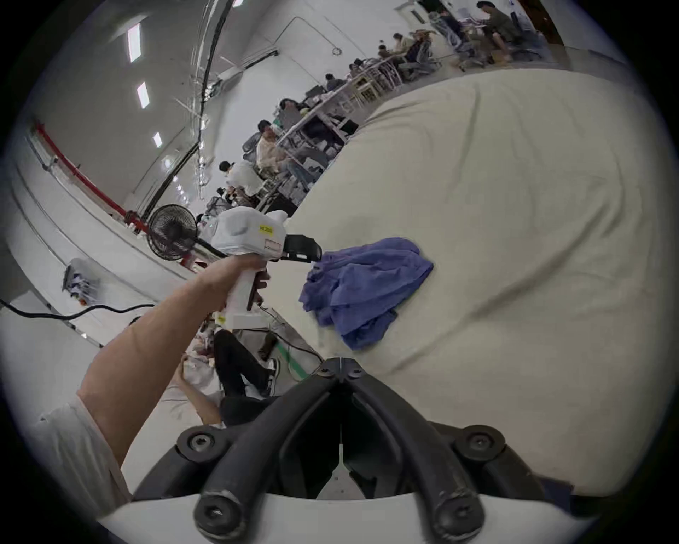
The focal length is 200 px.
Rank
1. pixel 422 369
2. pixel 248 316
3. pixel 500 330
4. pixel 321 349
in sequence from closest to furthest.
pixel 500 330
pixel 422 369
pixel 248 316
pixel 321 349

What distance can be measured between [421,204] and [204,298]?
0.442 metres

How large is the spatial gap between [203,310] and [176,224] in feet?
3.950

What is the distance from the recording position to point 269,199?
182.2cm

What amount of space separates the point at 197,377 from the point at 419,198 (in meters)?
1.242

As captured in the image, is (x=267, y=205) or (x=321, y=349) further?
(x=267, y=205)

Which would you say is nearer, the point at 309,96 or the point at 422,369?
the point at 422,369

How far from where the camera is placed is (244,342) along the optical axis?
1658 millimetres

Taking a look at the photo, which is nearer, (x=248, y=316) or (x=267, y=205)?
(x=248, y=316)

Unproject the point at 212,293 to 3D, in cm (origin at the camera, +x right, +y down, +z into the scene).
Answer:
(-18.9, 3.2, 25.9)

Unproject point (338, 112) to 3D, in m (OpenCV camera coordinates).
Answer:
(-0.010, -1.397, 1.399)

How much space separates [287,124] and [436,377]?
2424mm

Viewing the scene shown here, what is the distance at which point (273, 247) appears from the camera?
0.318 meters

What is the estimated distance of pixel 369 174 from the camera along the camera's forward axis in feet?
2.004

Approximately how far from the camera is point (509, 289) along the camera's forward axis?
20.8 centimetres

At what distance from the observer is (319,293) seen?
43.1 centimetres

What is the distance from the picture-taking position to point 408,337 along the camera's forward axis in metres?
0.282

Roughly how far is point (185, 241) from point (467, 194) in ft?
4.780

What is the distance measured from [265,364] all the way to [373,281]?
1247 millimetres

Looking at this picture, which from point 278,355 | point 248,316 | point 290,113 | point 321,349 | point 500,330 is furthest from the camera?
point 290,113

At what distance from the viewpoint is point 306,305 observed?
45.1 cm

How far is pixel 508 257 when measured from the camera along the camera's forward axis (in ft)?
0.740

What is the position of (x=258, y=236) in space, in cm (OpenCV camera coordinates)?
(-12.4, -5.4, 28.9)
